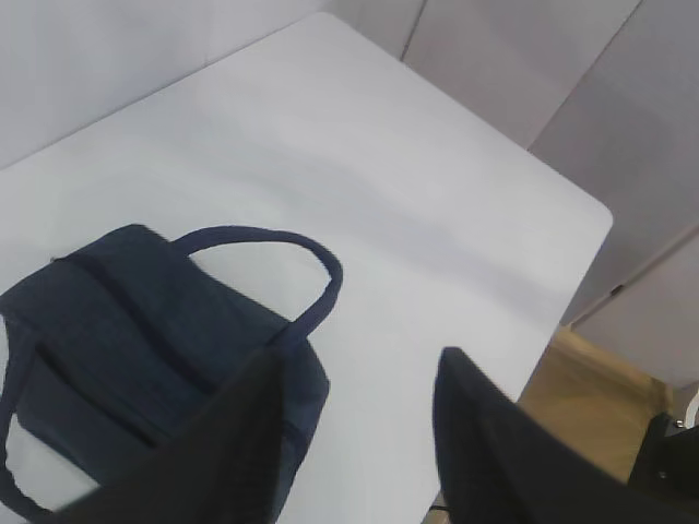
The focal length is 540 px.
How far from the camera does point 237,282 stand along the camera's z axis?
0.595 m

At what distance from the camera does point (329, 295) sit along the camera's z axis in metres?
0.437

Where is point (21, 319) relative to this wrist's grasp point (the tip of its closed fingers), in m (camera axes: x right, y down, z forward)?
(-0.198, 0.013, 0.203)

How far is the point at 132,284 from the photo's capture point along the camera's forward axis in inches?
14.27

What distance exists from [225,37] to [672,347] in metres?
1.312

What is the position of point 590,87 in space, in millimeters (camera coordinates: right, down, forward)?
(500, -326, 1127)

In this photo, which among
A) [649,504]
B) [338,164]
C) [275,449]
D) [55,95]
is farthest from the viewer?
[338,164]

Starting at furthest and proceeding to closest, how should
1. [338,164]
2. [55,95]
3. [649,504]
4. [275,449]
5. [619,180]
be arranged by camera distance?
1. [619,180]
2. [338,164]
3. [55,95]
4. [275,449]
5. [649,504]

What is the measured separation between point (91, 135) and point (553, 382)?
1316 millimetres

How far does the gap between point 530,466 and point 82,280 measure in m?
0.343

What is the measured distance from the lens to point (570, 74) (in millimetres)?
1116

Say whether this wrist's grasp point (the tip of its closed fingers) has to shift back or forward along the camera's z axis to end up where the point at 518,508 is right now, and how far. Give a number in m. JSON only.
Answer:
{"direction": "back", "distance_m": 0.056}

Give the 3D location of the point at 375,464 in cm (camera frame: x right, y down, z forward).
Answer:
(2.5, 21.3, 52.2)

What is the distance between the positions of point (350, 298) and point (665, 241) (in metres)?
0.913

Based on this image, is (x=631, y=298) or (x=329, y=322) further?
(x=631, y=298)

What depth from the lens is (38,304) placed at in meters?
0.334

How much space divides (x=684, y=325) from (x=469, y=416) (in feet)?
4.843

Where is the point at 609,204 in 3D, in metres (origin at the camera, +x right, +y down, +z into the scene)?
(0.596, -0.091, 1.240)

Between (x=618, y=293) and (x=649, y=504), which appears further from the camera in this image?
(x=618, y=293)

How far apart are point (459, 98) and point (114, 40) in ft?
2.906

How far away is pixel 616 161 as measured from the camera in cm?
117.7

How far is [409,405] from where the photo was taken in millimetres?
566

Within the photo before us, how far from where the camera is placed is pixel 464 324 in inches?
25.39

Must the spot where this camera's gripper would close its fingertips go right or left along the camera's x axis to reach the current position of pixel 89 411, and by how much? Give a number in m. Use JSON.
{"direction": "left", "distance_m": 0.163}

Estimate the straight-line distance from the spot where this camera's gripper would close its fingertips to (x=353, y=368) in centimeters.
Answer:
46.4

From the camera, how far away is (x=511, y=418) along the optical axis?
8.7cm

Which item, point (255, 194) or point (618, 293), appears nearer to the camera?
point (255, 194)
